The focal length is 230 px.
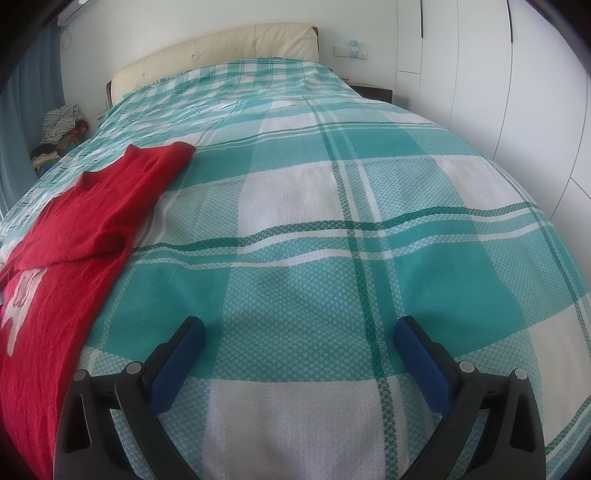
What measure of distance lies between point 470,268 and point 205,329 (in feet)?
0.463

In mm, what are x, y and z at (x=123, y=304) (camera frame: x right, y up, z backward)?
(-103, -29, -103)

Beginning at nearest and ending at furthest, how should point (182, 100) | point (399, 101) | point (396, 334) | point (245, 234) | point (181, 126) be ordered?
point (396, 334) → point (245, 234) → point (181, 126) → point (182, 100) → point (399, 101)

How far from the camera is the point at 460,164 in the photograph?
0.162 metres

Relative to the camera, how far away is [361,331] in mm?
92

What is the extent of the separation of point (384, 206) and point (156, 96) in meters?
1.550

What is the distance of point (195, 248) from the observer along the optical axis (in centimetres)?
13.9

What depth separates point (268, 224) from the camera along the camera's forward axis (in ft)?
0.478

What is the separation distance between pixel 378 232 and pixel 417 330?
0.067 metres

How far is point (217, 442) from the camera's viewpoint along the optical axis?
0.059 metres

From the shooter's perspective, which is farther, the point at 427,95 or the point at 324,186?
the point at 427,95

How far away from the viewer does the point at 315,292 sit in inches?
4.23

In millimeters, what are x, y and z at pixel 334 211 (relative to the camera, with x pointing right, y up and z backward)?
(23, 27, -145)

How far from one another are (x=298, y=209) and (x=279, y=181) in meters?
0.040

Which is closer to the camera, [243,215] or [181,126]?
[243,215]

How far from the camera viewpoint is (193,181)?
194mm

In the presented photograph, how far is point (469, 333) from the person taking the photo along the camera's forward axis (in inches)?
3.10
